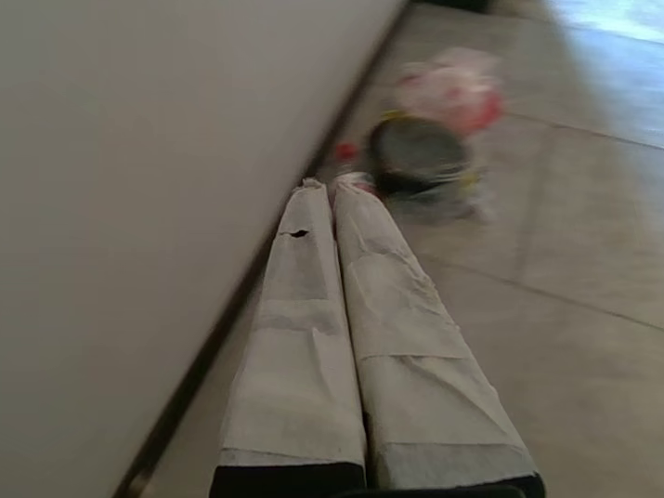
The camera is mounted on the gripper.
What depth does the camera see point (395, 81) at in meters? No need to be exact. Answer in a sentence. Looking through the camera, point (395, 81) is about 1.3 meters away.
Under 0.7 meters from the camera, point (629, 52)? Yes or no? No
What's the depth to point (605, 393) in meters? No need to be exact. Answer in a sentence. From the lens, point (605, 393) is about 0.8 meters away.
is point (398, 81) behind point (636, 370) depth-wise
Yes or no? Yes
Point (430, 53) and point (624, 97): distance in meters? No need to be exact. Answer in a sentence. Point (430, 53) and point (624, 97) sit about 0.4 meters from each other.
